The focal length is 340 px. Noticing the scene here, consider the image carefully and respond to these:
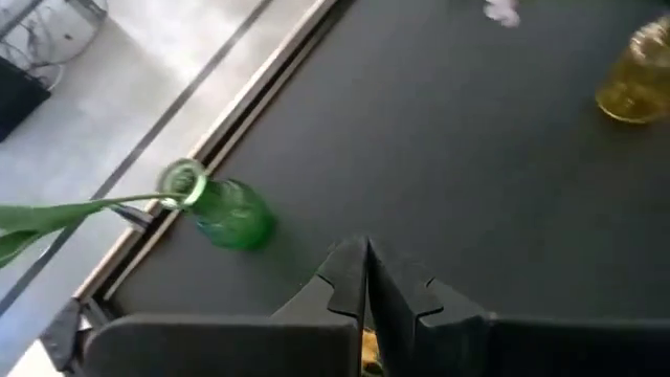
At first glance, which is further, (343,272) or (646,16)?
(646,16)

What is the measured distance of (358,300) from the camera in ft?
0.212

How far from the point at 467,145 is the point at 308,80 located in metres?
0.246

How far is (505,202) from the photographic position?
13.71 inches

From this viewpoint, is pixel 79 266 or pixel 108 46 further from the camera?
pixel 108 46

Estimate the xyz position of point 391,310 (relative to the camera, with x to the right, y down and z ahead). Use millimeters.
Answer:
(12, 27, 76)

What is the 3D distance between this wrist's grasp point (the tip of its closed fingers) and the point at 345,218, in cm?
28.3

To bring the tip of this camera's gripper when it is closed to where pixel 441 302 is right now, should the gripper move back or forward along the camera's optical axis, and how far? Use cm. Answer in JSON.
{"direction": "back", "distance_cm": 4.5}

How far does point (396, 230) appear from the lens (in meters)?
0.370

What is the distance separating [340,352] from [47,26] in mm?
3944

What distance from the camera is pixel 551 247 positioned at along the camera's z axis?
32.0 centimetres

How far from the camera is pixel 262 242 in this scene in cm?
41.0

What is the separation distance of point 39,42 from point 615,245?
385.3 cm

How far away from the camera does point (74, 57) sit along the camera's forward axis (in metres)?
2.547

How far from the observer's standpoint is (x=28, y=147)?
2250mm

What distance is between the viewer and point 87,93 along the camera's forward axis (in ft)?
7.596

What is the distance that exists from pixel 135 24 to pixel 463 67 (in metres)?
2.845

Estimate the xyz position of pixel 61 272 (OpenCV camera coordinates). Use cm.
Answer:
(-141.6, 41.6, 172.2)

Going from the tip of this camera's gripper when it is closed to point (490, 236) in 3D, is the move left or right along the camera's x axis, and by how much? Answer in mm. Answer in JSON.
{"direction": "right", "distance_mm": 144}

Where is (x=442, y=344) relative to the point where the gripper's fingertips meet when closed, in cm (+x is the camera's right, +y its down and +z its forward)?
(0.6, 0.4, -5.9)

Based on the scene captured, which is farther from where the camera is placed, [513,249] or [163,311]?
[163,311]

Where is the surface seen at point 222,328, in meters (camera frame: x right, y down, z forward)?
(-0.012, 0.014, 0.035)

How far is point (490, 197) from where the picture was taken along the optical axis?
0.355 metres

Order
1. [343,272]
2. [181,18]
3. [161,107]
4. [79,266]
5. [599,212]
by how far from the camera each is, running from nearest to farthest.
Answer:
[343,272] < [599,212] < [79,266] < [161,107] < [181,18]

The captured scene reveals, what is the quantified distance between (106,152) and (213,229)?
210.5cm

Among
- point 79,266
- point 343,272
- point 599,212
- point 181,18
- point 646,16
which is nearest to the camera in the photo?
point 343,272

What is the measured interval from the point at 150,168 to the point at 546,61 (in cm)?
193.9
